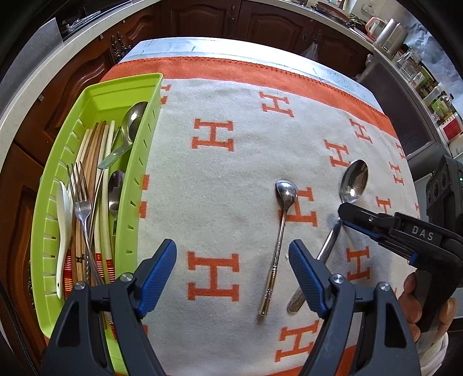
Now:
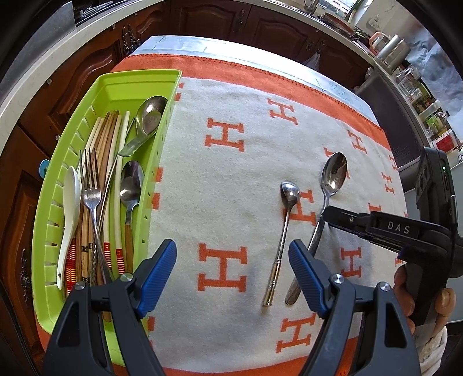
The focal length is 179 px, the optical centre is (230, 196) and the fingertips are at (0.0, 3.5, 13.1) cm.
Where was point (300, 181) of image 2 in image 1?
[297, 179]
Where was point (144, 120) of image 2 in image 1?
[129, 128]
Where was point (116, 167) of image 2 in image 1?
[103, 178]
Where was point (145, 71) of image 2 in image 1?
[129, 78]
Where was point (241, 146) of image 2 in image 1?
[230, 145]
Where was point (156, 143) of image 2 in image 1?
[135, 150]
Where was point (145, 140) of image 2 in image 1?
[129, 148]
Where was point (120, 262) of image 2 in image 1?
[111, 272]
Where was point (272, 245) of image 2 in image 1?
[267, 251]
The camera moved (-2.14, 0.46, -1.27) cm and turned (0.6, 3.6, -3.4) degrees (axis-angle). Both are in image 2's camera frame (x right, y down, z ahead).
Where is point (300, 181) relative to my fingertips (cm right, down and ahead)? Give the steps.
Match in image 1: (297, 179)
Lens distortion: small
Without the rotation = (297, 179) rotated by (-0.6, -3.6, 3.4) degrees = (285, 185)
Parallax in x = 285 - 300 = -15 px
Pixels from centre = 285 - 230 = 55 px
Depth = (focal length * move right - pixels from centre * move ahead) / parallax = (179 * (-2.14) - 55 * (-1.27)) / (-15) = (-383.06 - (-69.85)) / (-15) = -313.21 / (-15) = 20.9 cm
Right of the camera ~ 8.7 cm
Down from the camera ~ -1.8 cm
From the fingertips = (right, down, depth) - fingertips = (8.7, -1.8, 20.9) - (0.0, 3.5, 13.1) = (8.7, -5.3, 7.8) cm
Is that point where the fingertips would close? no
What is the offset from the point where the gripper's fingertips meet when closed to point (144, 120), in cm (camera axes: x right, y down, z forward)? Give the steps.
Match in image 1: (129, 128)
Lens distortion: too large to triangulate
Estimated depth ~ 17.5 cm
Right of the camera ~ -9.9 cm
Down from the camera ~ -8.7 cm
From the fingertips = (right, down, depth) - fingertips = (-9.9, -8.7, 17.5) - (0.0, 3.5, 13.1) = (-9.9, -12.2, 4.4) cm
Is that point where the fingertips would close? no
